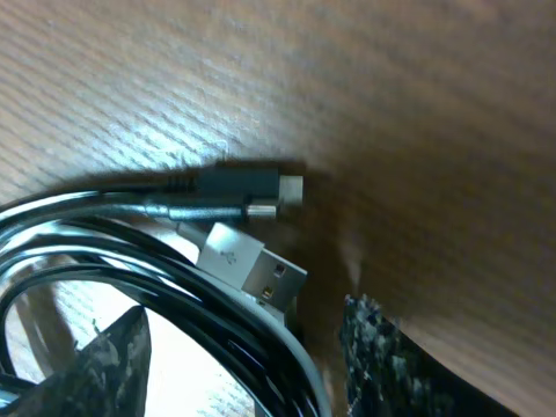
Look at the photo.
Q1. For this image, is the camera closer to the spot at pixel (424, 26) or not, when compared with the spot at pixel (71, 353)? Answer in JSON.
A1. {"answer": true}

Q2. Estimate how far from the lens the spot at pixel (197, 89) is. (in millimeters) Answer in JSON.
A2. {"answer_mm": 98}

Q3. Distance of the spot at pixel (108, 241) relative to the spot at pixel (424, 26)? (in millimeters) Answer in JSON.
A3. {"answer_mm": 97}

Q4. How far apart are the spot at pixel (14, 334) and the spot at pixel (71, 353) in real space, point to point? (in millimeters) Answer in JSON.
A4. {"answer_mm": 25}

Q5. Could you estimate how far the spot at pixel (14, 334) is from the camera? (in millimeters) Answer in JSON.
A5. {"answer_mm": 130}

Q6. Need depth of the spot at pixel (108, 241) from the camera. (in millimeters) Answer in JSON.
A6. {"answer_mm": 103}

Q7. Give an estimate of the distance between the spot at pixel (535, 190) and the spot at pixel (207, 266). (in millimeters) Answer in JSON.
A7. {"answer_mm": 81}

